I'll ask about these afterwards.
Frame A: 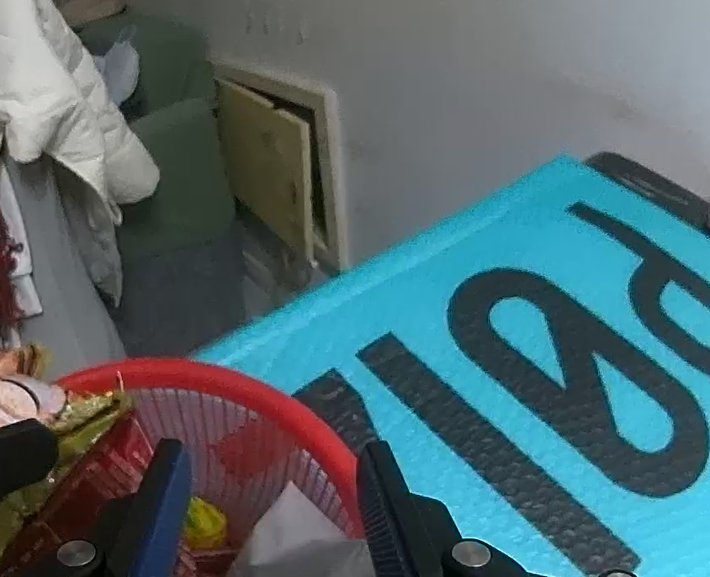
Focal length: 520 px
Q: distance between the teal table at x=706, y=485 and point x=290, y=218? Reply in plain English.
Somewhere around 34.3 in.

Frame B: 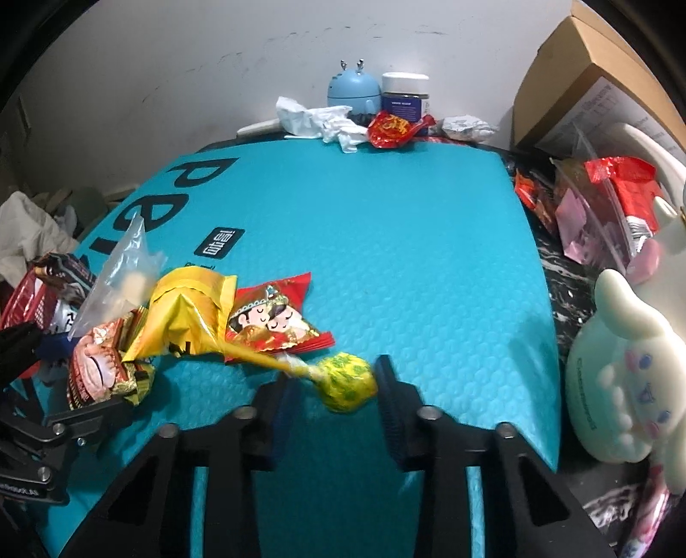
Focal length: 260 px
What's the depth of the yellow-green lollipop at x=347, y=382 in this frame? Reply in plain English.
It's roughly 4.1 in from the lens.

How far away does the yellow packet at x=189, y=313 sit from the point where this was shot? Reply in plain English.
Around 4.9 in.

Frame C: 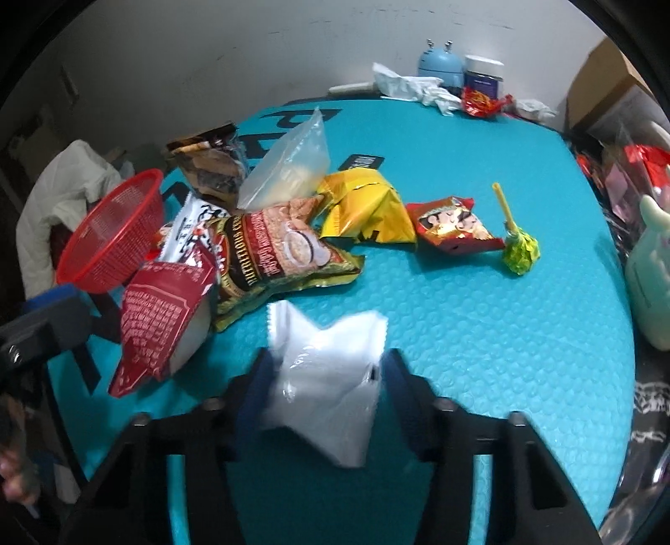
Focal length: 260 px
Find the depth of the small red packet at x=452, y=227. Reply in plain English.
Roughly 5.5 in.

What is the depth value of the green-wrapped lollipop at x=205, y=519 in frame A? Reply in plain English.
6.9 in.

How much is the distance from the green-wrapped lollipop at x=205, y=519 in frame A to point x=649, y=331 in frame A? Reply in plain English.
My estimate is 10.1 in.

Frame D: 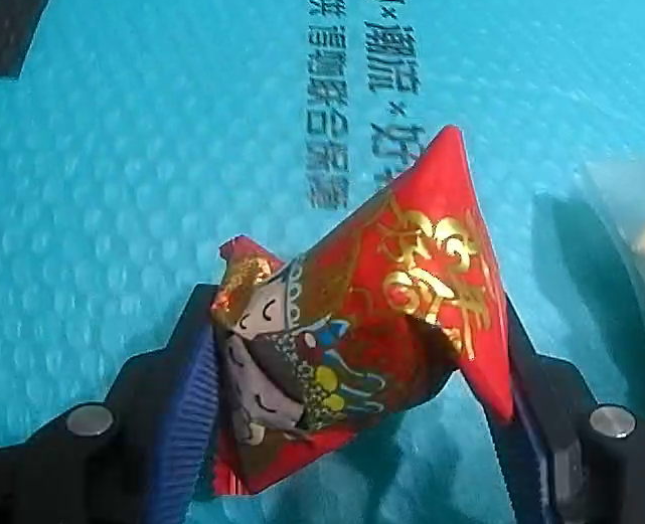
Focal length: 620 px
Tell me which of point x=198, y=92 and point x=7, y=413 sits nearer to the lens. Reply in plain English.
Point x=7, y=413 is nearer.

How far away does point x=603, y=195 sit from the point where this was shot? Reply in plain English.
It's 6.6 in away.

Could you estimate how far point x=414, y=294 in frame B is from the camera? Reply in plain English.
Point x=414, y=294 in frame B sits about 5.9 in away.

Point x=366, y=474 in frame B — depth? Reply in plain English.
Its depth is about 3.7 in.

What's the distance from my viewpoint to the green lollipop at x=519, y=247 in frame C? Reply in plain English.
Depth: 4.7 in.

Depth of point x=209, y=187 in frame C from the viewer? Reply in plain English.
I'd say 7.0 in.

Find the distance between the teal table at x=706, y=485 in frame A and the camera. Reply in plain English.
Roughly 7.8 in.

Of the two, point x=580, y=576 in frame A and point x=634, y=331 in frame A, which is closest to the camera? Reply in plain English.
It looks like point x=580, y=576 in frame A is nearer.

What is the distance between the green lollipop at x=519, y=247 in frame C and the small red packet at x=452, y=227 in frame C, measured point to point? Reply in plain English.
Close to 1.7 in.

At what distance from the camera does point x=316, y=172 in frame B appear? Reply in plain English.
About 10.5 in from the camera.

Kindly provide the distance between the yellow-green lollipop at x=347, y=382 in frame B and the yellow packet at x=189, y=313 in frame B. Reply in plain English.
Straight line: 3.5 in.

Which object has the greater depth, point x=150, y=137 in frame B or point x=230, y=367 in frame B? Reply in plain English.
Point x=150, y=137 in frame B is farther.

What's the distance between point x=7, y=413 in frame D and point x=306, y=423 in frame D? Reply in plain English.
That's roughly 3.0 in.

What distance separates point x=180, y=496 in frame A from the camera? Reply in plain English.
Approximately 3.8 in.

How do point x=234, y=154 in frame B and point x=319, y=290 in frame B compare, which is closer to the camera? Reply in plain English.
Point x=319, y=290 in frame B, it seems.

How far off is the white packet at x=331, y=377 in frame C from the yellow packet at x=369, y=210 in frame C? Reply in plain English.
Approximately 3.8 in.

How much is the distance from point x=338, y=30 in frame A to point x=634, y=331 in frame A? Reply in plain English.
Best guess: 23.7 in.

